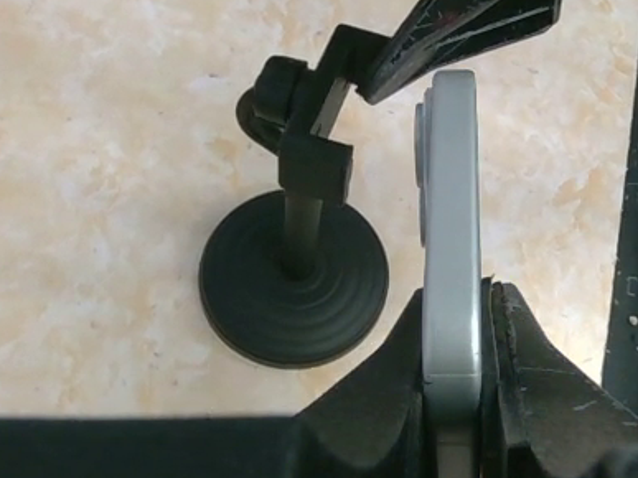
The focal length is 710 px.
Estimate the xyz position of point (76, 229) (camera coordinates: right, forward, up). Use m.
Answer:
(-0.140, 0.459, 0.006)

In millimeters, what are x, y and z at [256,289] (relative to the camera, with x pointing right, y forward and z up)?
(-34, 439, -29)

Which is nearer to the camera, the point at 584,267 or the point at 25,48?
the point at 584,267

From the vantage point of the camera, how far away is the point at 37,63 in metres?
0.50

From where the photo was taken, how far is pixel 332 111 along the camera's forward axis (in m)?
0.30

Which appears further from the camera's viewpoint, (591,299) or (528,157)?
(528,157)

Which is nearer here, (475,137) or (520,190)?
(475,137)

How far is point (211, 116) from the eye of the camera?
1.628 ft

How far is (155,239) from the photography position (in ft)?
1.51

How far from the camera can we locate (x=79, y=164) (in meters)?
0.48

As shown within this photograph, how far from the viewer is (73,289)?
44.5 centimetres

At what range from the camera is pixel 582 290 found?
461 millimetres

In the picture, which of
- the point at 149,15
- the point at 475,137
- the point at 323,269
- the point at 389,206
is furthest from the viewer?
the point at 149,15

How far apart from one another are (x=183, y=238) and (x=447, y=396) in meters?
0.38

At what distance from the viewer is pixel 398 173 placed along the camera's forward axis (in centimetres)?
48.7

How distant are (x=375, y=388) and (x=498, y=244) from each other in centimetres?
39.6

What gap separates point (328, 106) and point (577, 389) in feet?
0.72

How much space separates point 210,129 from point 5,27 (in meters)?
0.15

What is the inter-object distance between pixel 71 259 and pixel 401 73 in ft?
0.87

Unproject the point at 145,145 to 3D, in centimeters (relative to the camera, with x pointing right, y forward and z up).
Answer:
(-10.7, 48.4, 6.0)

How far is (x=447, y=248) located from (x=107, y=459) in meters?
0.07

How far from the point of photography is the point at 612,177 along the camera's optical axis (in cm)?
49.7

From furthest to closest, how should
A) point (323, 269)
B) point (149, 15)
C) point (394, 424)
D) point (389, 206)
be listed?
point (149, 15)
point (389, 206)
point (323, 269)
point (394, 424)
